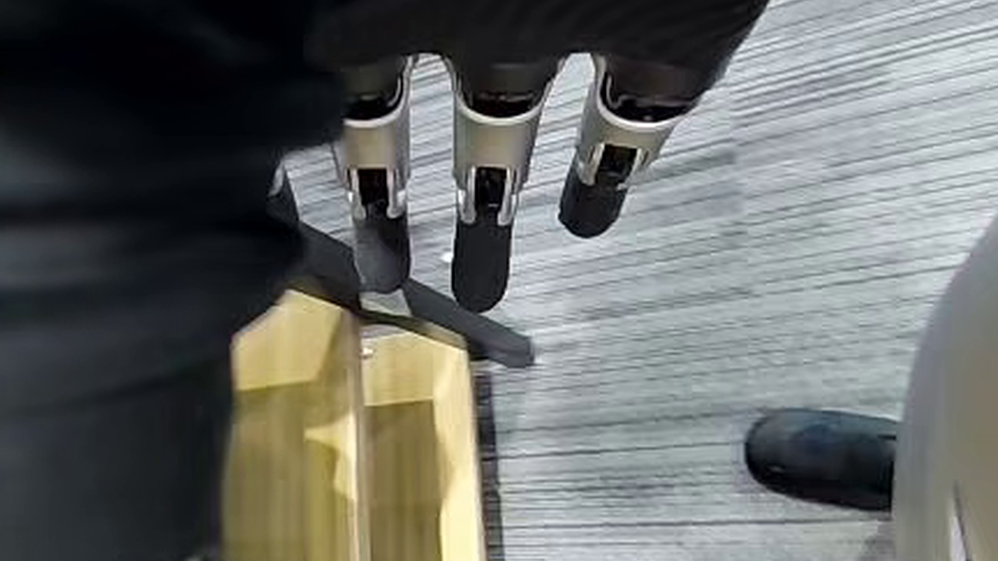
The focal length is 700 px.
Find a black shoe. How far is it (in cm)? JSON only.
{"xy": [809, 455], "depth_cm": 50.3}
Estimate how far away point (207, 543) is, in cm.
7.0
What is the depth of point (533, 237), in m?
0.635
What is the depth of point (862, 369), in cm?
50.9
